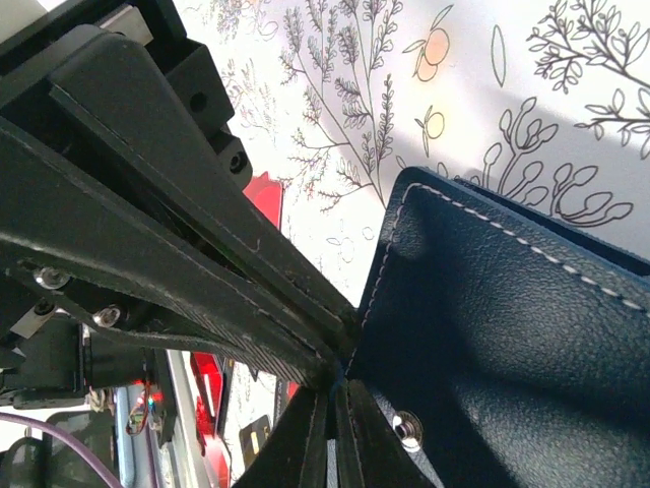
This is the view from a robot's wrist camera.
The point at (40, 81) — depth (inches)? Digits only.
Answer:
3.4
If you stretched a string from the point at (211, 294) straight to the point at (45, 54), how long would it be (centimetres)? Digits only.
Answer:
6.4
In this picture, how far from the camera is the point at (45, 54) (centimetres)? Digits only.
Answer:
9.1
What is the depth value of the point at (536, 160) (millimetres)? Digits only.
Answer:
90
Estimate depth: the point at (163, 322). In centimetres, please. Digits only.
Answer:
11.0
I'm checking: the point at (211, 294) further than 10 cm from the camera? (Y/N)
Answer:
N
